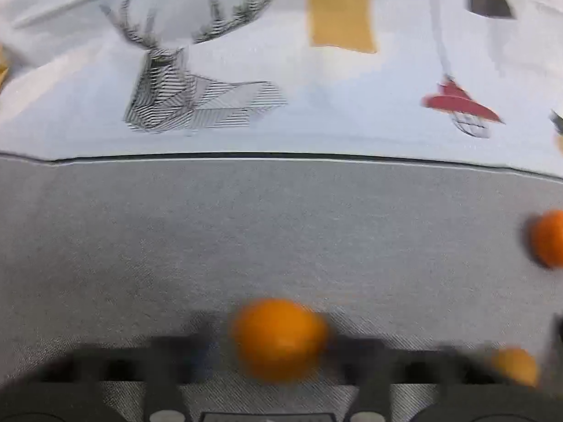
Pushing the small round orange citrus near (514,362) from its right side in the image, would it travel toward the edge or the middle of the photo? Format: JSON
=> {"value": "the middle"}
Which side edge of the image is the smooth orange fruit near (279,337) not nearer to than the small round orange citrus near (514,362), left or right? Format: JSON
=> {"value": "right"}
